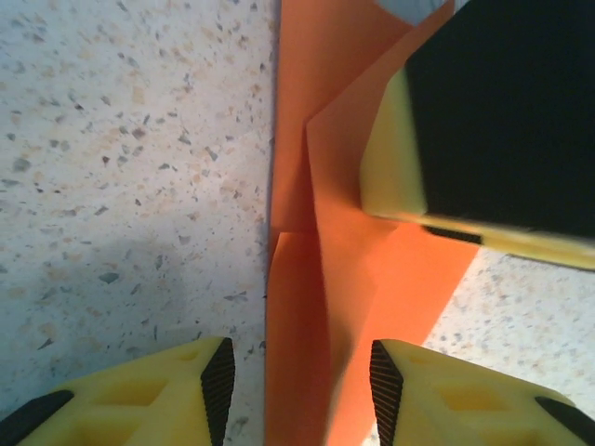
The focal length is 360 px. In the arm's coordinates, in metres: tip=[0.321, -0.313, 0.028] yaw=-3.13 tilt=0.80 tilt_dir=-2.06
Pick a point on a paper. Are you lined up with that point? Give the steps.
Paper: at (335, 279)
Spot straight below the gripper: (276, 347)
Error right in the image ≈ 0.019 m
Error up in the image ≈ 0.020 m
Image right, in the arm's axes = (cos(yaw), sin(yaw)) = (cos(-3.13), sin(-3.13)) = (-1.000, -0.012)
Image up, in the arm's axes = (-sin(yaw), cos(yaw)) = (0.012, -1.000)
Move = error right · image right + error up · image up = 0.019 · (-1.000, -0.012) + 0.020 · (0.012, -1.000) = (-0.019, -0.020) m
Target = tip + move = (0.321, -0.313) + (-0.019, -0.020) = (0.302, -0.333) m
Length of the move = √((-0.019)² + (-0.020)²) = 0.028 m
Lined up (within 0.02 m)? 0.028 ≥ 0.02, so no
